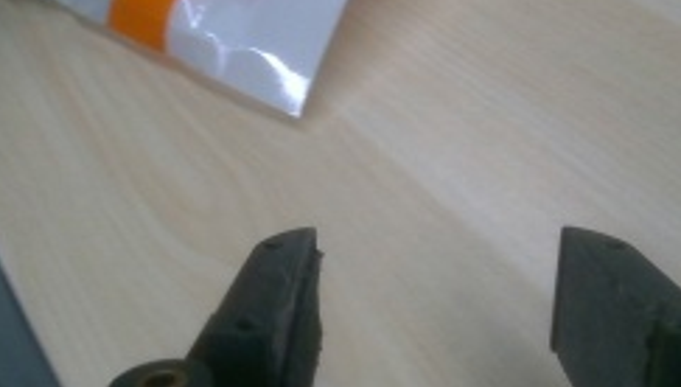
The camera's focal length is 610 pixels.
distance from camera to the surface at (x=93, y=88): 232 mm
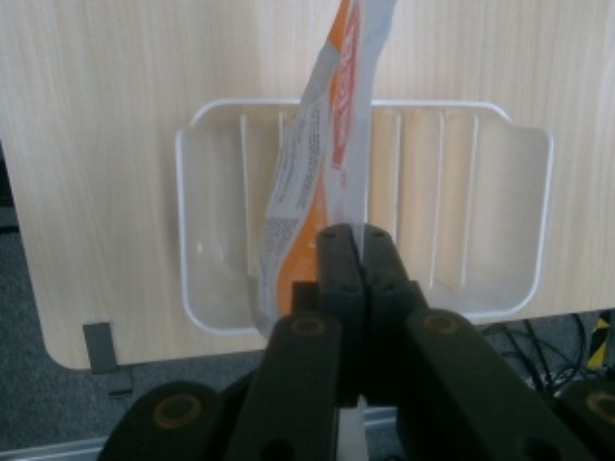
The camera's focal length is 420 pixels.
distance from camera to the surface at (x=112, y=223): 328 mm
